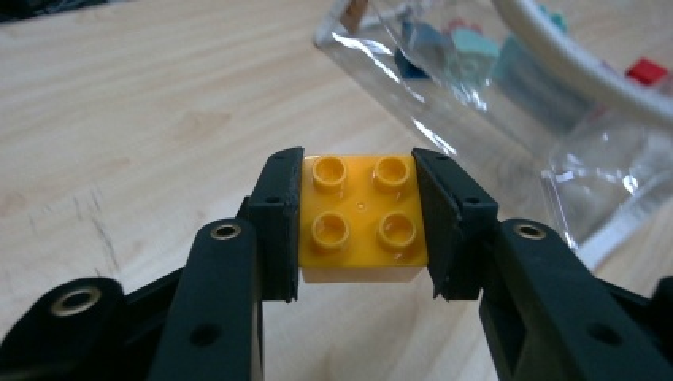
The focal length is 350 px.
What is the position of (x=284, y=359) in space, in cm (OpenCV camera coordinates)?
(-2.2, 7.2, 14.6)

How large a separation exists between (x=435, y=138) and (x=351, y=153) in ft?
0.195

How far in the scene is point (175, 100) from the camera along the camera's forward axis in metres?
0.234

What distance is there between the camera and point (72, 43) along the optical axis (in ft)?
0.860

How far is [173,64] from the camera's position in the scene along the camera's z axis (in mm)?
258

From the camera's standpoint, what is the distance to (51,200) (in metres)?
0.181

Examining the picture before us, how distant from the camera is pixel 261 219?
3.13 inches

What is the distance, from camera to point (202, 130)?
0.219 meters

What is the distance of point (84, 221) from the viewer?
176 millimetres

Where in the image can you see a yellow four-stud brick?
[361,218]

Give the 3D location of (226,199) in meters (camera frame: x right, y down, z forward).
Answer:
(-0.061, 0.005, 0.191)

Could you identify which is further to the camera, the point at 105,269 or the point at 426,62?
the point at 426,62

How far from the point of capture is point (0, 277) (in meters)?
0.156

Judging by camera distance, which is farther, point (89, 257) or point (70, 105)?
point (70, 105)

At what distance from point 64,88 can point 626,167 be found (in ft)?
1.261

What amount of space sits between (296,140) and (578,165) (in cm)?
18.8

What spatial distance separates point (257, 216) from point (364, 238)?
3.1cm

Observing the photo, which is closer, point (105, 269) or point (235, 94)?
point (105, 269)
